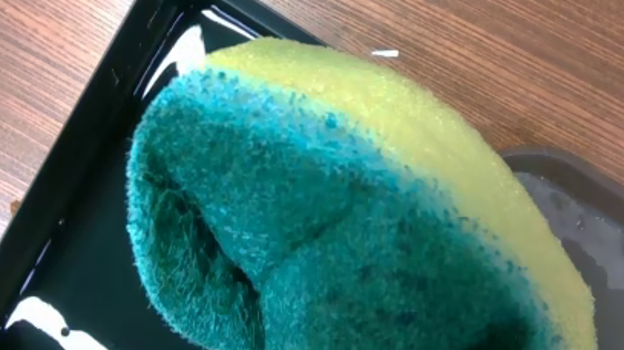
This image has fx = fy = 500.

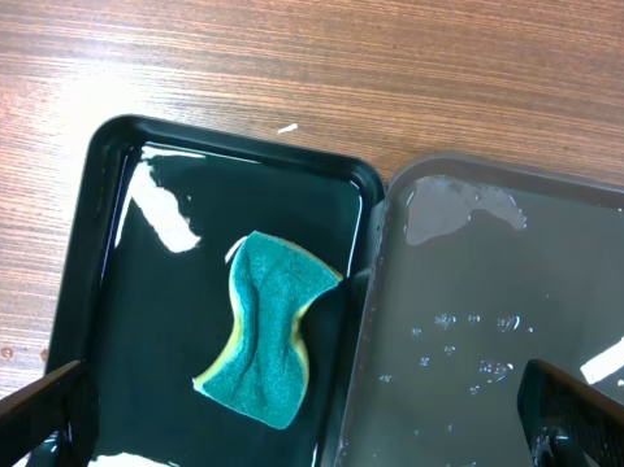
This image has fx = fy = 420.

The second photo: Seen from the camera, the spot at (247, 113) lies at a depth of 30.3 centimeters.
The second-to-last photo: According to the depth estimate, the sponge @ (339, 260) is 6.2 centimeters from the camera.
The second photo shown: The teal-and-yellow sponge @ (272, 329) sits 26.8 centimeters from the camera.
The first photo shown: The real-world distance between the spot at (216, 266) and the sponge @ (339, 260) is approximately 1.9 centimeters.
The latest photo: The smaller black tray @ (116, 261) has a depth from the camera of 29.5 centimeters.
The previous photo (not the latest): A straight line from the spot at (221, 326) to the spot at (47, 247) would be 25.7 centimeters long.
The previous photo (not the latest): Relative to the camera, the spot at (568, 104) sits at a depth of 27.5 centimeters.
